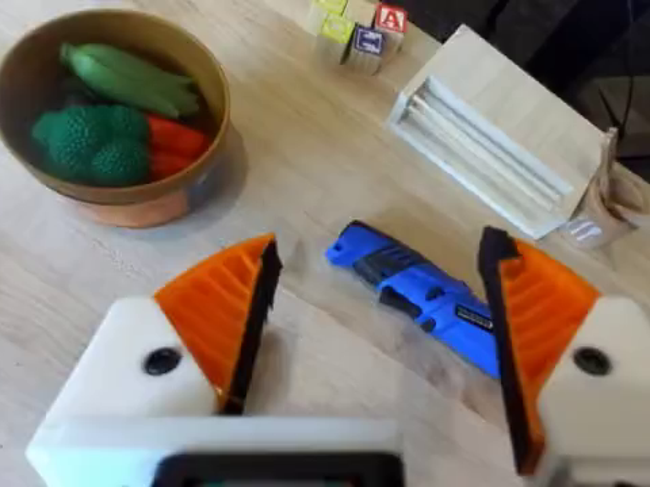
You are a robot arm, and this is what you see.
Estimate the camera's range to the tan bucket @ 130,203. Report lengths in centimetres.
=> Somewhere near 34.1cm.
Estimate the camera's range to the light wooden box @ 496,129. Report lengths in centimetres.
=> Somewhere near 46.8cm.
Estimate the camera's range to the spot at pixel 447,188. Report lengths in centimetres.
=> Somewhere near 49.7cm.
Estimate the camera's range to the spot at pixel 604,140. Report lengths in centimetres.
=> Somewhere near 42.9cm.
Estimate the camera's range to the blue screwdriver @ 421,294. Report lengths in centimetres.
=> Somewhere near 40.3cm.
Estimate the camera's range to the spot at pixel 542,267. Report lengths in centimetres.
=> Somewhere near 15.1cm.
What's the z-distance of the spot at pixel 362,72 from the camera in centimetres?
=> I'd say 53.6cm.
